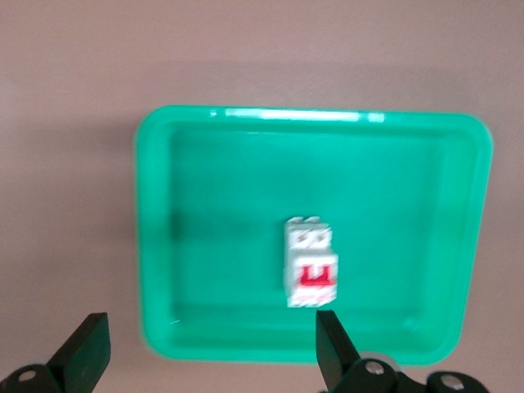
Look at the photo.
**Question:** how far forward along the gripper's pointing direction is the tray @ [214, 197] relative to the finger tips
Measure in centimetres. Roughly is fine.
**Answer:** 20 centimetres

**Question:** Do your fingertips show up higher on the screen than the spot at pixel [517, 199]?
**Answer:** No

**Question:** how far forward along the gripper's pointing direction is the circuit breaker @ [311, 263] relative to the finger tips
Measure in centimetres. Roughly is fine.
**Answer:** 14 centimetres

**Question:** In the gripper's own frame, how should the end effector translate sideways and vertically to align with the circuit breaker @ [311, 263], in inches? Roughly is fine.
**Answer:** Right: 3 inches, then down: 1 inch

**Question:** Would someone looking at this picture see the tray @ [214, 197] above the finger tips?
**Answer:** Yes

